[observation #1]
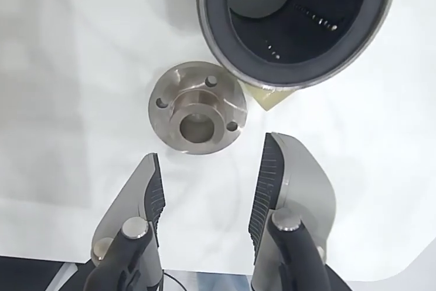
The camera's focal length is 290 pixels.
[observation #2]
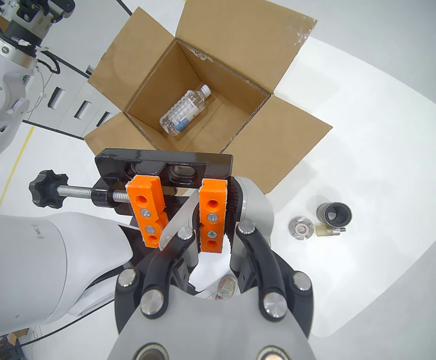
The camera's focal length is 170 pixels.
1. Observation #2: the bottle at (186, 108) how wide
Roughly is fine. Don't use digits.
seven centimetres
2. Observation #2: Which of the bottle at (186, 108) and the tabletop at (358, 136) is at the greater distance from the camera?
the bottle
